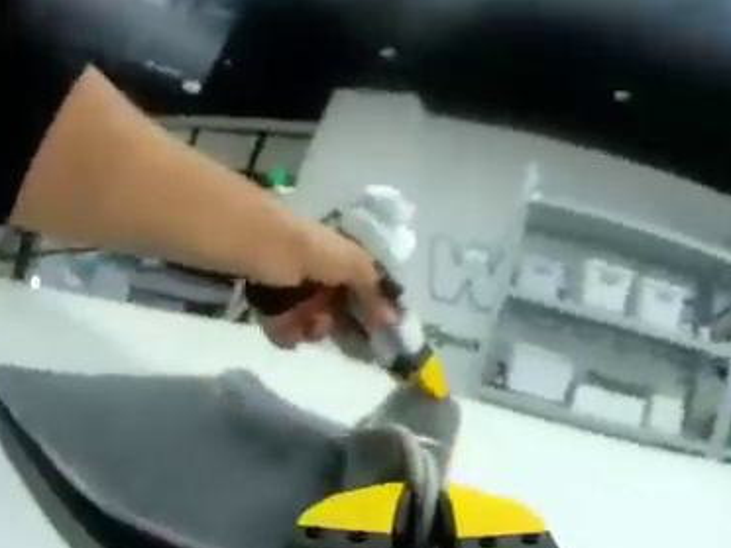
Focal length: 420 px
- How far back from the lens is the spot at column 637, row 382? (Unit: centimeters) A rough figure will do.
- Around 228 cm.
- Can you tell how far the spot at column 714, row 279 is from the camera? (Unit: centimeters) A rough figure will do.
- Around 209 cm.
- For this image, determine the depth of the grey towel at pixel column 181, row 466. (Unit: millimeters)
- Around 225 mm.
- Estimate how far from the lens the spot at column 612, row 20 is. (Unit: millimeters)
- Around 1741 mm.
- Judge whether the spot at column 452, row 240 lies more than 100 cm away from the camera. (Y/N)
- Y.
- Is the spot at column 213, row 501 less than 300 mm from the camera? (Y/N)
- Y.
